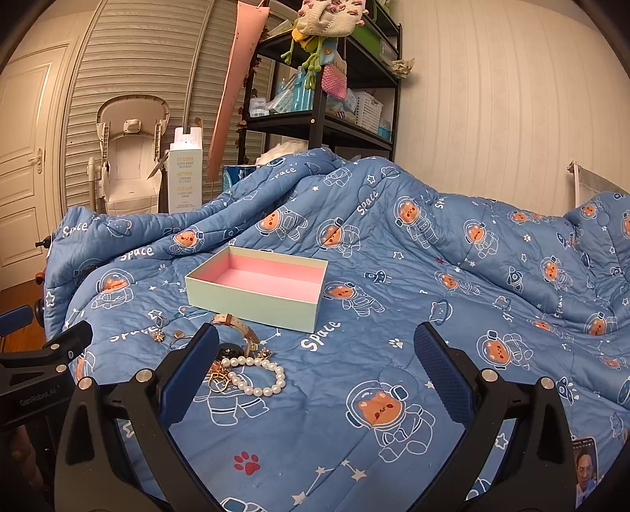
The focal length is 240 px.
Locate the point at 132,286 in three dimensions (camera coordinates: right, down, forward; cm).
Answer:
(-30.7, 5.4, 32.2)

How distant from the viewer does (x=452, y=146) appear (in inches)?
45.50

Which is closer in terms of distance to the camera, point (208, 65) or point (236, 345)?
point (236, 345)

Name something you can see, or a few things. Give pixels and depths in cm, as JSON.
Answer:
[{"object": "quilt", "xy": [354, 394], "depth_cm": 22.6}, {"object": "watch", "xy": [236, 327], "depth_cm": 24.1}]

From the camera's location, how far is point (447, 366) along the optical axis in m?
0.073

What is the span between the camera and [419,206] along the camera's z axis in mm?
550

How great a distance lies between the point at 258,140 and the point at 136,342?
6.571 ft

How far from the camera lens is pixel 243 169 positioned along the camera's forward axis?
716 mm

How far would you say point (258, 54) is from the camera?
3.032 ft

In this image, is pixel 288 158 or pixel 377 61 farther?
pixel 377 61

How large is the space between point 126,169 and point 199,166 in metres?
0.887

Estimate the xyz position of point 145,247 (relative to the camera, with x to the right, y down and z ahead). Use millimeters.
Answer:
(-344, -13, 405)

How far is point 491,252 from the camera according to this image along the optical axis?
470mm

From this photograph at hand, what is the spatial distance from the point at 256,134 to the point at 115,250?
5.856ft

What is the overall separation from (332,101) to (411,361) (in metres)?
1.016

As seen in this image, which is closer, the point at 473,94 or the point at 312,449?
the point at 312,449

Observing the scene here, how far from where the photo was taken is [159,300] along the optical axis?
32.1 centimetres

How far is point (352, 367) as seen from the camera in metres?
0.263
